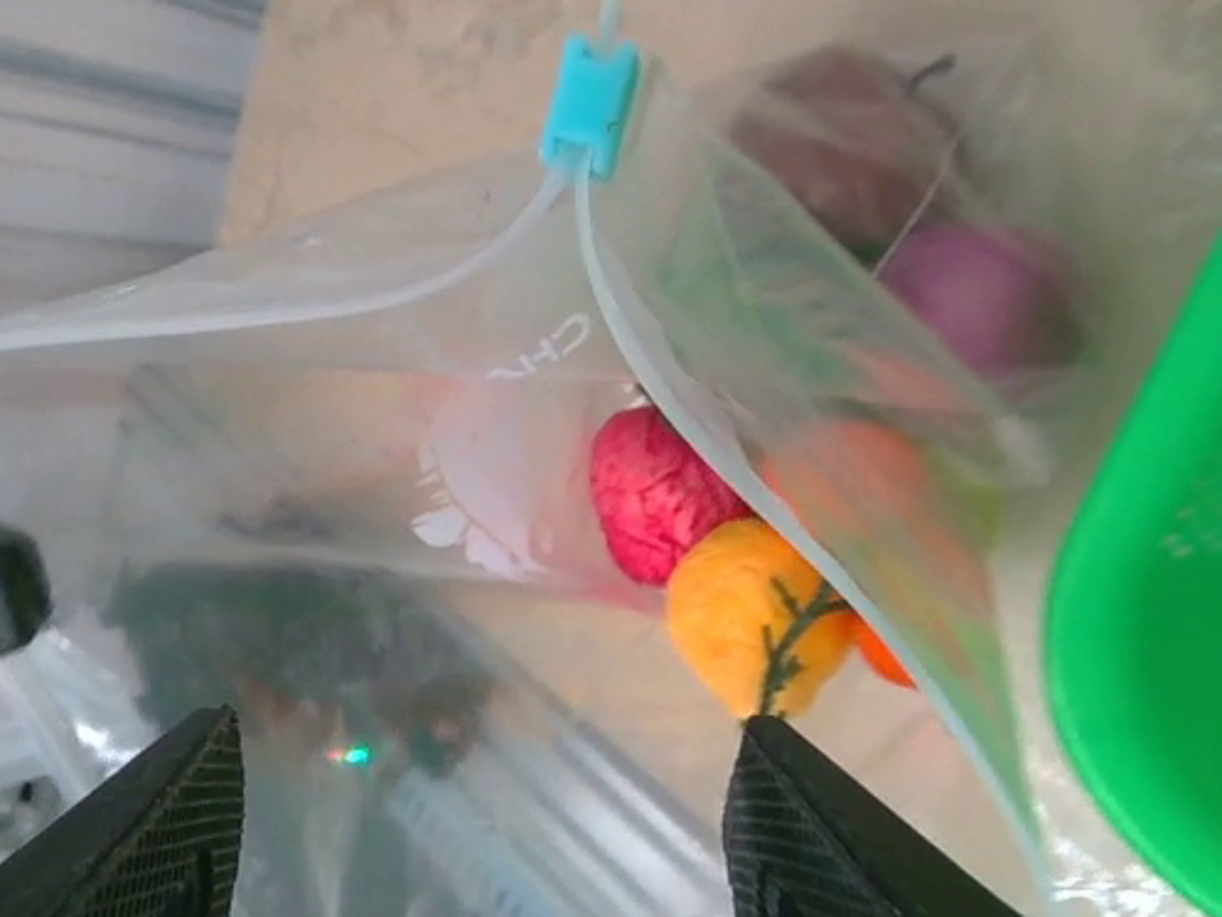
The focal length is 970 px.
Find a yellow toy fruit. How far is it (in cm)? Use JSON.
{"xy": [756, 620], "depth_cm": 27.0}
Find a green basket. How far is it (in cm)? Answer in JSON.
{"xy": [1159, 608], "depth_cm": 23.2}
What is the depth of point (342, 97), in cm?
56.0
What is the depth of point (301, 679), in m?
0.61
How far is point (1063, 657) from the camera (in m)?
0.23
